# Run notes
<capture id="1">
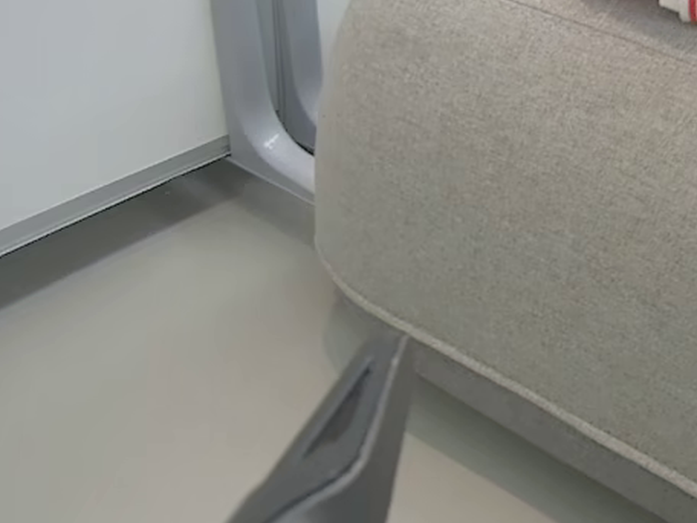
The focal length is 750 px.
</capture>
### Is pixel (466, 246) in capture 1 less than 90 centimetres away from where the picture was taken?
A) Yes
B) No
A

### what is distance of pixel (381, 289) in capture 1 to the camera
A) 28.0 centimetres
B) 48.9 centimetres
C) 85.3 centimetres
B

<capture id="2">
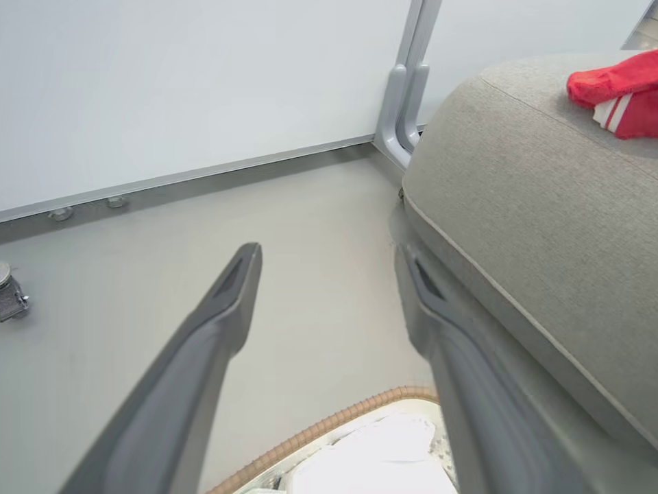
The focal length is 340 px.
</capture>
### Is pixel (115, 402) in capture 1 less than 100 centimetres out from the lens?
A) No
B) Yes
B

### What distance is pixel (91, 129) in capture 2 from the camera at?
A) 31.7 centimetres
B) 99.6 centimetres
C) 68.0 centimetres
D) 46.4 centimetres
D

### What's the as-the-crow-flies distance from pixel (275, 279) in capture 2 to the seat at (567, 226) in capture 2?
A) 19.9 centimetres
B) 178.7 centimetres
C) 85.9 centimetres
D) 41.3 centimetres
D

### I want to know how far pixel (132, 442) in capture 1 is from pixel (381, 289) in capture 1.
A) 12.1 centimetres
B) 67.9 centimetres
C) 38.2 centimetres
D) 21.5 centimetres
D

